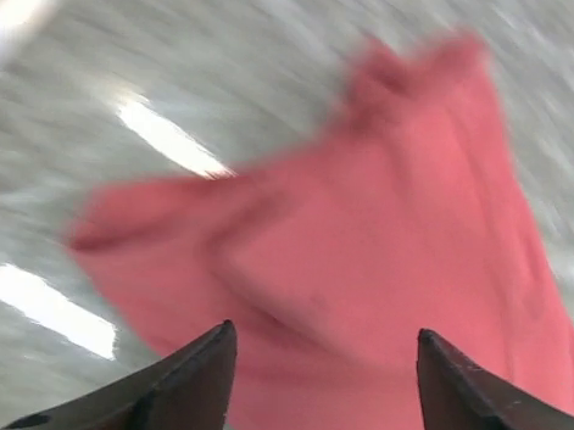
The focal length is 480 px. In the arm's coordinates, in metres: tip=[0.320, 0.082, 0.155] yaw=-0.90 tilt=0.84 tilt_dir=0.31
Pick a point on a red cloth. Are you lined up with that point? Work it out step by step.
Red cloth: at (385, 229)
Spot straight below the gripper: (247, 285)
Offset right in the picture ≈ 0.089 m
Offset up in the picture ≈ 0.034 m
Picture right, in the arm's axes = (cos(yaw), sin(yaw)) = (cos(-0.90), sin(-0.90)) = (0.622, -0.783)
Picture up, in the arm's axes = (-sin(yaw), cos(yaw)) = (0.783, 0.622)
Move = offset right × picture right + offset up × picture up = 0.089 × (0.622, -0.783) + 0.034 × (0.783, 0.622) = (0.082, -0.049) m
New position = tip + move = (0.320, 0.082) + (0.082, -0.049) = (0.402, 0.033) m
Distance to move = √(0.082² + (-0.049)²) = 0.096 m
Lined up (within 0.02 m)? 0.096 ≥ 0.02, so no
